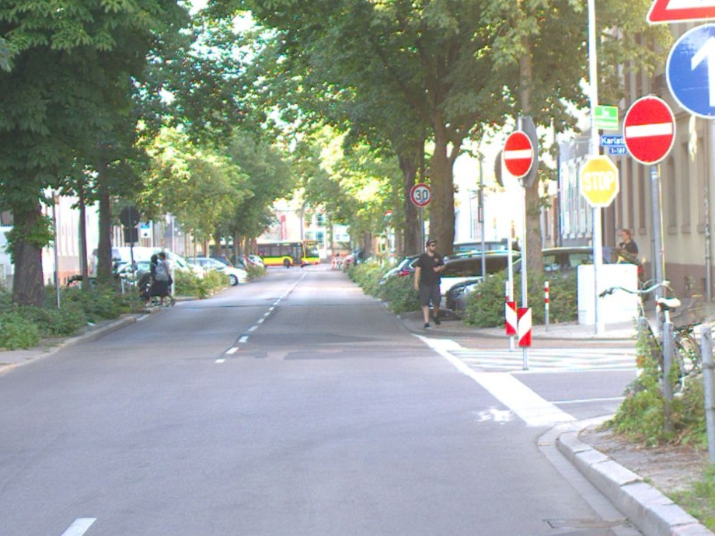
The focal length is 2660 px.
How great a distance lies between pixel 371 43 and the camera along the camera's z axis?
5933 centimetres

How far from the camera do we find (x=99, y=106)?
52.3 meters

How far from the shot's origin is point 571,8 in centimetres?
5277

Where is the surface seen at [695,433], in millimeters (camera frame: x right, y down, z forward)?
(2428, 1183, 19089)

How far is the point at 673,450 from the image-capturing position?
1866 centimetres

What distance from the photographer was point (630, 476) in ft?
57.0

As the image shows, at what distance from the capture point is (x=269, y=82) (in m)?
77.8

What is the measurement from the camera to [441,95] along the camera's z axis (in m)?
64.3

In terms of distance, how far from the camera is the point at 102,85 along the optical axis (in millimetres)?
52421

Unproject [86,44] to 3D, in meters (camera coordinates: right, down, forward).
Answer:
(-5.33, -4.38, 52.54)

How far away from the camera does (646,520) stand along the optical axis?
52.1 feet
